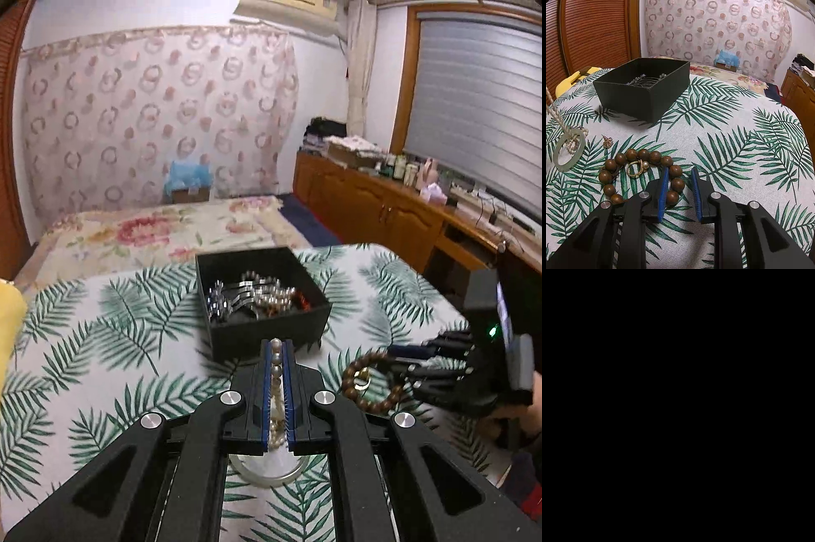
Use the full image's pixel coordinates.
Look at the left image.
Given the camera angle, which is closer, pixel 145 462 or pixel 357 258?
pixel 145 462

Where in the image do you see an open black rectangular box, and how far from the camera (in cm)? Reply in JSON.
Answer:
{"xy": [265, 300], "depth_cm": 32.1}

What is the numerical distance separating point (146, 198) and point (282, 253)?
1.935 metres

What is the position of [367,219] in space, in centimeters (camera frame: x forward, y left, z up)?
(160.9, -64.2, 35.3)

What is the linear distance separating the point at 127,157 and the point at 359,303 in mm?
2014

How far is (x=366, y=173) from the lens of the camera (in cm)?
159.6

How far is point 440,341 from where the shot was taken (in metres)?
0.239

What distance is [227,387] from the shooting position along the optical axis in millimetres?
232

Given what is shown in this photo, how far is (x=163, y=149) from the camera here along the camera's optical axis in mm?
1750

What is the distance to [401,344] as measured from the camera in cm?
29.8

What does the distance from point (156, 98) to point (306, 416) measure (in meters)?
2.158

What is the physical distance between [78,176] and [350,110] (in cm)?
231.2

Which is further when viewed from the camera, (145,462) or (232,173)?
(232,173)

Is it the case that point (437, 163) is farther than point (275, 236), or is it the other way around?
point (437, 163)

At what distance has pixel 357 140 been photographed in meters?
1.761

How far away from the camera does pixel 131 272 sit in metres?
0.358

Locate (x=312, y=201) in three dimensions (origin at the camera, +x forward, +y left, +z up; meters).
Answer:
(2.153, -0.353, 0.604)

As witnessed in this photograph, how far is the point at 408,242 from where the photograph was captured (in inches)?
52.60
